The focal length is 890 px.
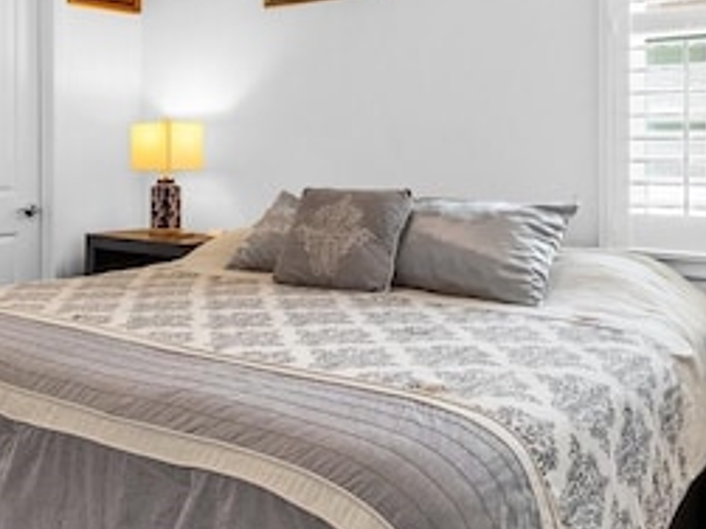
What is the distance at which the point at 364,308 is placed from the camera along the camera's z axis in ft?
8.03

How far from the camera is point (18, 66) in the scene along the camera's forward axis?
3719mm

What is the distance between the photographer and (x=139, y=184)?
429cm

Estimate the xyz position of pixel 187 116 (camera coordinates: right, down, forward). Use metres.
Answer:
(-0.78, -0.69, 4.09)

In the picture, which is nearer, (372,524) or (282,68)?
(372,524)

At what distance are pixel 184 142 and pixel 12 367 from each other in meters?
2.26

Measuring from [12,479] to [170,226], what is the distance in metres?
2.38

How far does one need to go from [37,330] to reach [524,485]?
110cm

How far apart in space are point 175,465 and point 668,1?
2226 millimetres

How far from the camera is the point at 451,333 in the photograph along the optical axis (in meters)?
2.15

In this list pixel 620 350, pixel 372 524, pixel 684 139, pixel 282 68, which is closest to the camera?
pixel 372 524

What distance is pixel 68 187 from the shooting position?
3917mm

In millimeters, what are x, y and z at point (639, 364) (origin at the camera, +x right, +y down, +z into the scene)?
(591, 200, 2080)

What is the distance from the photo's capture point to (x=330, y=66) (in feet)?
11.9

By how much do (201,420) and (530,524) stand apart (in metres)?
0.52

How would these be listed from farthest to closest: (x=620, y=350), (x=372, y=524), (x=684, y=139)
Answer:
(x=684, y=139) > (x=620, y=350) > (x=372, y=524)

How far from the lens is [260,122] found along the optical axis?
12.7 feet

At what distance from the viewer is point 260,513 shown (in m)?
1.39

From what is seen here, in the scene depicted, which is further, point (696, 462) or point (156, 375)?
point (696, 462)

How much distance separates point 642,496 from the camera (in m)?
1.92

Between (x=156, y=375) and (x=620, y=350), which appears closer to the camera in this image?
(x=156, y=375)

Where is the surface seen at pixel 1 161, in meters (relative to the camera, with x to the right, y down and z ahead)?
(-1.53, -0.44, 3.68)

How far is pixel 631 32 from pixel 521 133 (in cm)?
48
